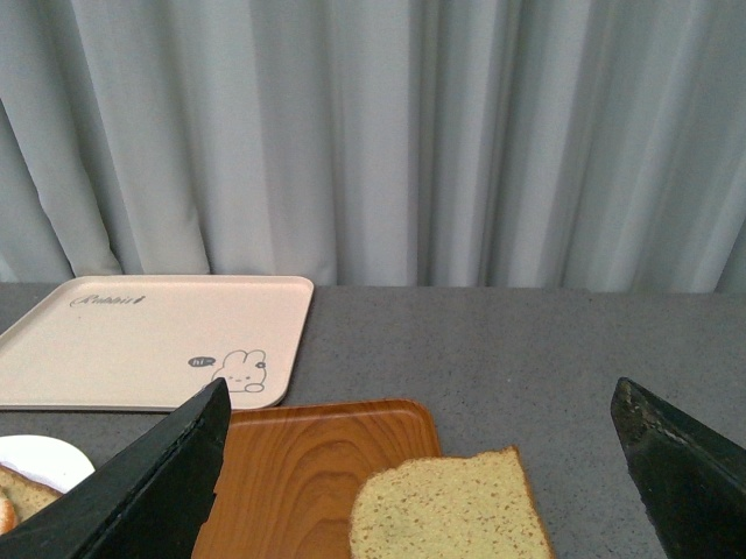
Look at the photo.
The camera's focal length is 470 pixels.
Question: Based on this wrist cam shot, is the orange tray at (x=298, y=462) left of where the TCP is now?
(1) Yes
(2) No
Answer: (1)

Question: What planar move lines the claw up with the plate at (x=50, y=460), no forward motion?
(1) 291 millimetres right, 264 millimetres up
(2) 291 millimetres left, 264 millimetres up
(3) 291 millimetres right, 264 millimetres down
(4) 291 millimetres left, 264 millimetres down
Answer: (4)

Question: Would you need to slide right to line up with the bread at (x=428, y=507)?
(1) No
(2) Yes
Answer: (2)

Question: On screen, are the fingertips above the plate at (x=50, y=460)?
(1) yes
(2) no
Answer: (1)

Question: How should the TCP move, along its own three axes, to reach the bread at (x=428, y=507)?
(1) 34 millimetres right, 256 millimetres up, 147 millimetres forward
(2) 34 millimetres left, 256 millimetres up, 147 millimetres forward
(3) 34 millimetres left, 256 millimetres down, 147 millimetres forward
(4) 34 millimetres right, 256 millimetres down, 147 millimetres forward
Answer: (4)

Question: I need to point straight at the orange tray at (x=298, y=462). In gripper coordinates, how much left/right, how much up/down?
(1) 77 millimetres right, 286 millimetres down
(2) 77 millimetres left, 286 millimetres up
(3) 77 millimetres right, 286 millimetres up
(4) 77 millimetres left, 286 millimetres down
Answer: (4)

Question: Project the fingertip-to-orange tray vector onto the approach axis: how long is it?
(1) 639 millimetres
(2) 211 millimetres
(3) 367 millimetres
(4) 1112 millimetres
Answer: (2)

